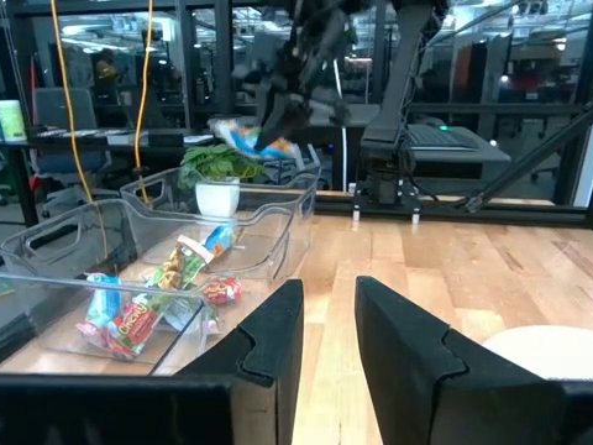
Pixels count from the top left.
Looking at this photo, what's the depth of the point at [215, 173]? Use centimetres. 71.8
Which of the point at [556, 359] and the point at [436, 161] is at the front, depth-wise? point at [556, 359]
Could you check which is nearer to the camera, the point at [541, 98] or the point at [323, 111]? point at [323, 111]
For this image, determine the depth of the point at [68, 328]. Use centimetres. 35.2
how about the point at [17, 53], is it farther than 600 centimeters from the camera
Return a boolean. false
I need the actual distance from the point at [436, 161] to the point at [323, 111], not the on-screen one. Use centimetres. 71.0
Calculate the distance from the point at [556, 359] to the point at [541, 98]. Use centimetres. 340.0
